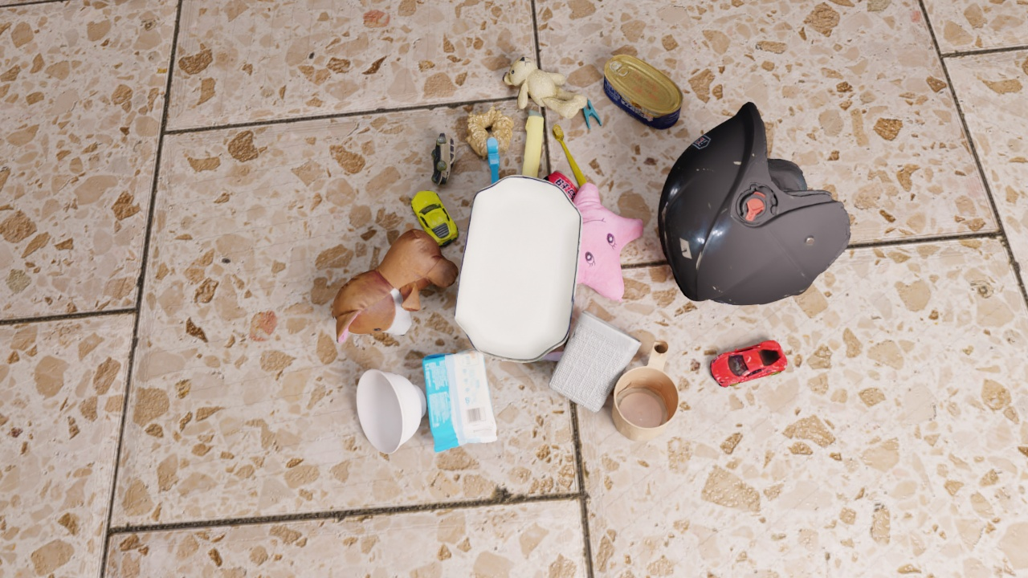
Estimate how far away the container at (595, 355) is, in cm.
101.7
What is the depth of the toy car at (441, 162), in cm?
120.0
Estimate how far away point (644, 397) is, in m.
0.959
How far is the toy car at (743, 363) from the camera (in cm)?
104.4
